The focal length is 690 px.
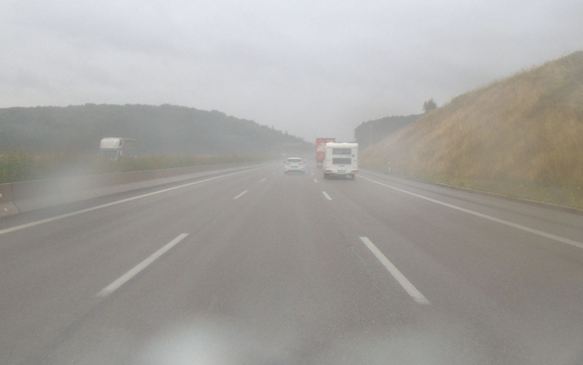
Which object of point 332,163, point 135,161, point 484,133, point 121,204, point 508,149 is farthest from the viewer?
point 484,133

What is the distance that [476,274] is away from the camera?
30.0 feet

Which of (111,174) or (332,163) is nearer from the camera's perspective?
(111,174)

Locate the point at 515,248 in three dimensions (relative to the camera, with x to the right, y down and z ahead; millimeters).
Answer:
(3907, 1097, 12049)

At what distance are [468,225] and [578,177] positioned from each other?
15352 mm

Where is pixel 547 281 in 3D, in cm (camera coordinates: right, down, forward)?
(322, 118, 870)

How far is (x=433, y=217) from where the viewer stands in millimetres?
17840

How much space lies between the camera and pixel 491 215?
18.6m

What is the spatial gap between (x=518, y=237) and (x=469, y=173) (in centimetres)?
3422

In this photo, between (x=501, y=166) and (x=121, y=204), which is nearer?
(x=121, y=204)

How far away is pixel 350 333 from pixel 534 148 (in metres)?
35.8

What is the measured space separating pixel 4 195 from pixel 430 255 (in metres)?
11.2

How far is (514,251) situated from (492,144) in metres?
39.1

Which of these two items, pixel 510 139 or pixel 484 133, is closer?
pixel 510 139

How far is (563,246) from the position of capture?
1203 cm

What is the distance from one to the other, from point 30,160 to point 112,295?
14.2 meters

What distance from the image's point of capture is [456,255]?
36.5 feet

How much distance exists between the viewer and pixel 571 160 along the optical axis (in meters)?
31.5

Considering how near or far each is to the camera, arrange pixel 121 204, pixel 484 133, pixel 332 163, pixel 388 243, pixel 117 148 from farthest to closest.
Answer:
pixel 117 148 → pixel 484 133 → pixel 332 163 → pixel 121 204 → pixel 388 243

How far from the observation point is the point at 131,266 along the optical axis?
997 cm

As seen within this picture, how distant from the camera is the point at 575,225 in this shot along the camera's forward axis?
16038 mm

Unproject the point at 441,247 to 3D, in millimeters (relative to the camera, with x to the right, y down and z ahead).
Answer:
(2625, 1075, 12061)

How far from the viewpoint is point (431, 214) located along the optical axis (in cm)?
1882
